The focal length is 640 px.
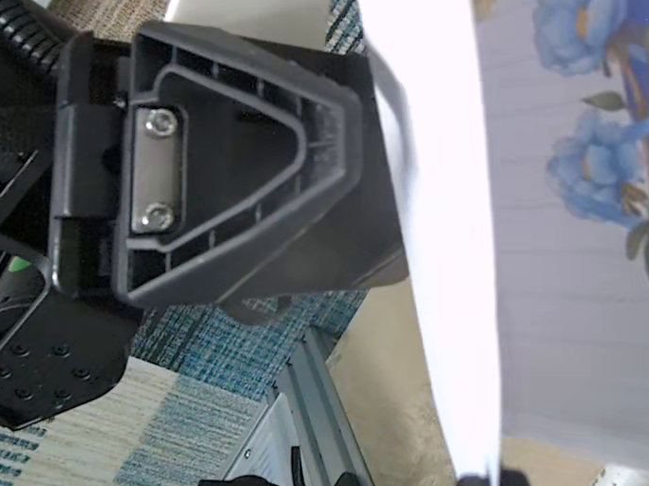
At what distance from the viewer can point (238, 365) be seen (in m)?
0.798

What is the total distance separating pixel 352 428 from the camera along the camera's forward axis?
0.633 m

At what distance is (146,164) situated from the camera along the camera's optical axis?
17.0cm

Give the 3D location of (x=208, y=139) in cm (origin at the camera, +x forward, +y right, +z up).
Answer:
(16.9, -2.6, 2.5)

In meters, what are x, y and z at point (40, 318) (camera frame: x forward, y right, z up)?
(0.275, -0.098, -0.023)

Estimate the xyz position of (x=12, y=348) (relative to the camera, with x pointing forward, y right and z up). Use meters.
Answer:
(0.282, -0.109, -0.033)

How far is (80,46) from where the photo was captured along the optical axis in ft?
0.609

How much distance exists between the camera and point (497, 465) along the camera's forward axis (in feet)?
0.300

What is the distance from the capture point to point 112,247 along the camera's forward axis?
0.193m

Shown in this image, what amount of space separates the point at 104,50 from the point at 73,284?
5.9 centimetres

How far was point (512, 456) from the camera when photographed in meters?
0.441

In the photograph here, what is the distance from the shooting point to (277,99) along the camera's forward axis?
14.1cm

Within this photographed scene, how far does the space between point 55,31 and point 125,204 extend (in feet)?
0.354

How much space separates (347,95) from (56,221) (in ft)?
0.327

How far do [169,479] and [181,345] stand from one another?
15.8 centimetres

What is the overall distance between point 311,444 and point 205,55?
0.572 metres

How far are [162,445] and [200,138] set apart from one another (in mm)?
697

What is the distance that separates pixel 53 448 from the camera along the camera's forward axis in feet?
2.566
